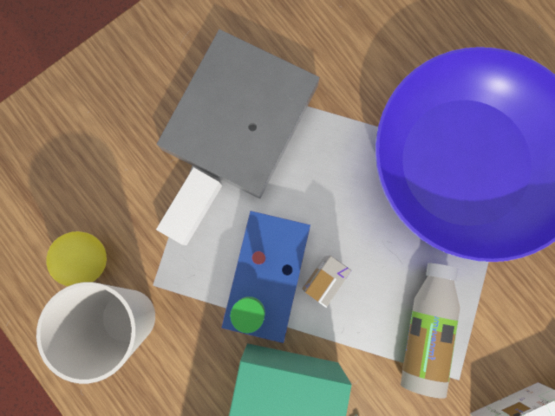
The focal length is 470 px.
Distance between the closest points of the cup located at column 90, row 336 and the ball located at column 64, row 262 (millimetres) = 16
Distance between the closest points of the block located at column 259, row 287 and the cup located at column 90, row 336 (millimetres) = 71
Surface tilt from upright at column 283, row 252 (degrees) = 90
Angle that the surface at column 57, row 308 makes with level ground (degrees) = 83
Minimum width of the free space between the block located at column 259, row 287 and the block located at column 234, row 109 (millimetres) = 18
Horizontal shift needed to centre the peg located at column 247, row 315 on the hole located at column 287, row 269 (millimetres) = 58
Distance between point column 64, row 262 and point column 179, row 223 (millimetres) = 116
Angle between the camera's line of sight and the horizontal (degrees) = 83
